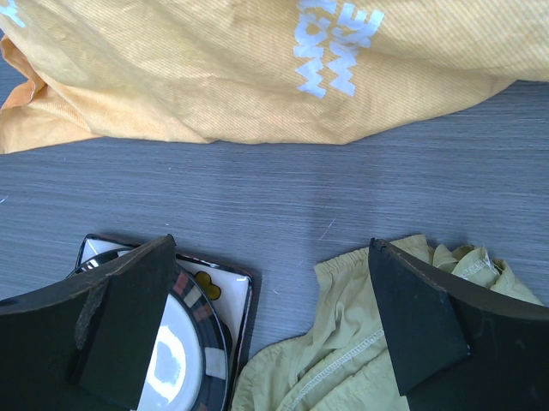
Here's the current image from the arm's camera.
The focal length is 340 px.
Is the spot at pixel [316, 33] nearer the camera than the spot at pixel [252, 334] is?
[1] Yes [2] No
1

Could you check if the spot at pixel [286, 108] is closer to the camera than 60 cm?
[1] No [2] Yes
2

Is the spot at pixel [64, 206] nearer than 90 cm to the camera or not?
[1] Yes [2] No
1

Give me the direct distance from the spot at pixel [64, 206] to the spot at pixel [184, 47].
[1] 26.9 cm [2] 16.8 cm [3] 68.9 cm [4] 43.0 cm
1

